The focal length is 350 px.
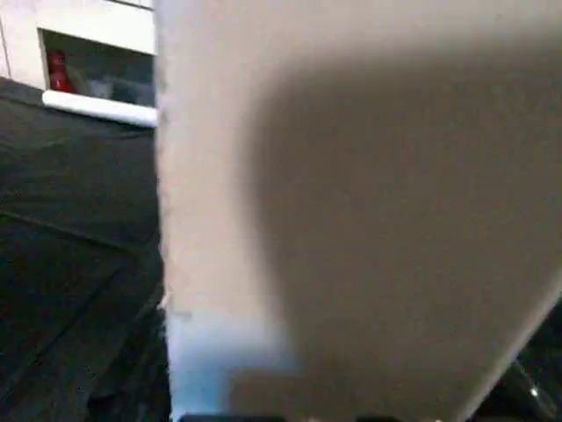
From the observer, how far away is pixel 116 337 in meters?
0.233

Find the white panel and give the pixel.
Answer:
(351,176)
